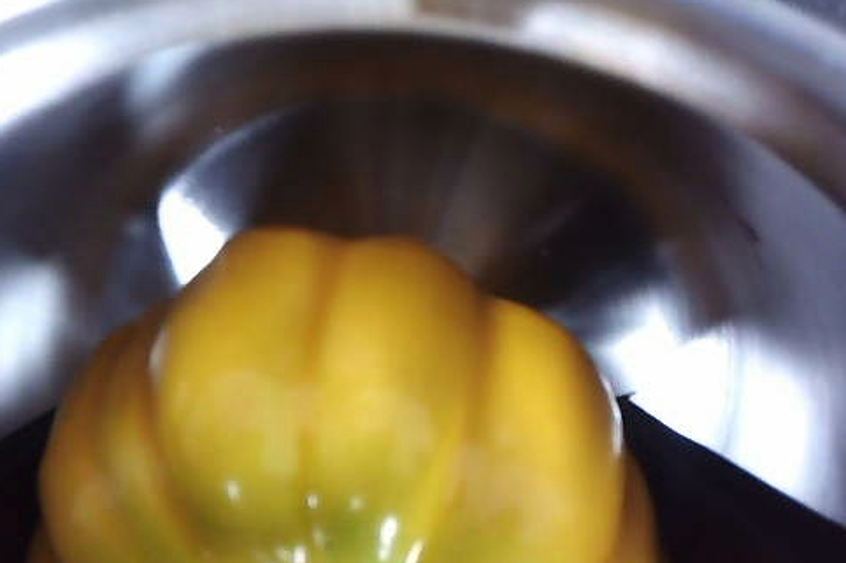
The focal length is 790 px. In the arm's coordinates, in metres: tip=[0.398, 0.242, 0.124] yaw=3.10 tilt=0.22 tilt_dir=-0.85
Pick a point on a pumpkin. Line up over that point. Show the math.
Pumpkin: pixel (344, 470)
Where the gripper would land: (346, 429)
Offset right in the picture ~ 0.006 m
Offset up in the picture ~ 0.019 m (measured parallel to the ground, though from here the point appears below the landing spot)
Picture right, in the arm's axes = (cos(yaw), sin(yaw)) = (cos(3.10), sin(3.10)) = (-0.999, 0.042)
Picture up, in the arm's axes = (-sin(yaw), cos(yaw)) = (-0.042, -0.999)
Move = offset right * picture right + offset up * picture up = 0.006 * (-0.999, 0.042) + 0.019 * (-0.042, -0.999) = (-0.007, -0.019) m
Target = tip + move = (0.398, 0.242) + (-0.007, -0.019) = (0.391, 0.223) m
Distance to move = sqrt((-0.007)**2 + (-0.019)**2) = 0.02025 m
Lined up before moving (within 0.02 m)? 0.02025 >= 0.02, so no
